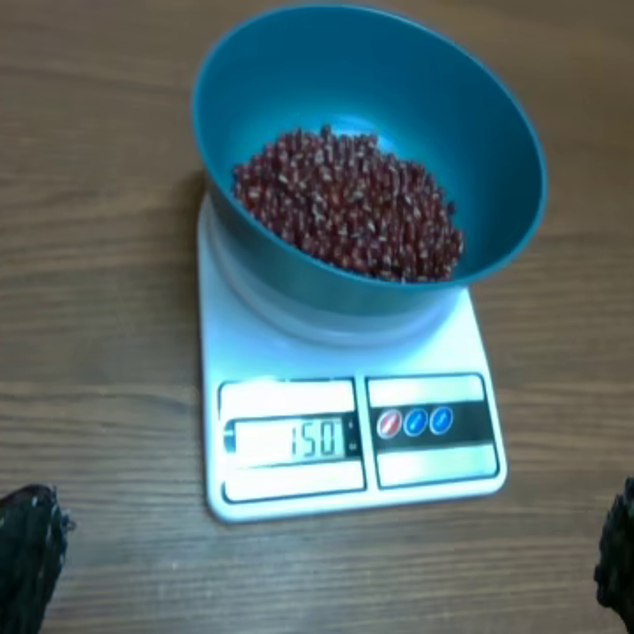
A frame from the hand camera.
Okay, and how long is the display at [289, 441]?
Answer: 5.1 cm
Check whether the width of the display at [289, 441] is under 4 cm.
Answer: Yes
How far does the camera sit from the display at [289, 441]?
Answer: 27.2 cm
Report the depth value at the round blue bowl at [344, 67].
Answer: 31.6 cm
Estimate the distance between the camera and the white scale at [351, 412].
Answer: 28.4 cm
